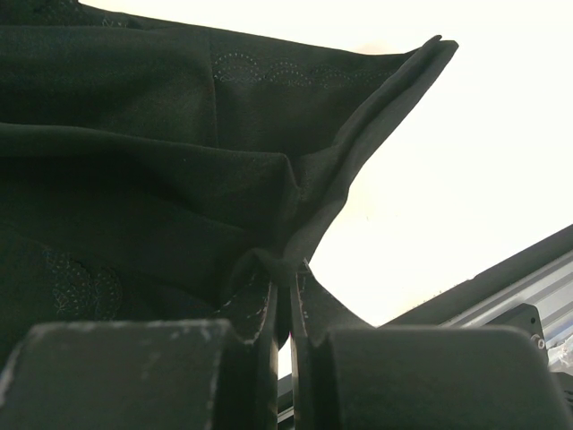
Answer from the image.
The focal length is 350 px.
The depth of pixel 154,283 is 20.1 centimeters.
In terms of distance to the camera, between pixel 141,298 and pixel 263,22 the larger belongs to pixel 263,22.
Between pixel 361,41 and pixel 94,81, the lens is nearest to pixel 94,81.
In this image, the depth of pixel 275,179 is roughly 21.8 centimeters.
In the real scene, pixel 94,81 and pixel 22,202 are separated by 7.5 centimeters, point to point.
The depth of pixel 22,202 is 18.3 centimeters.
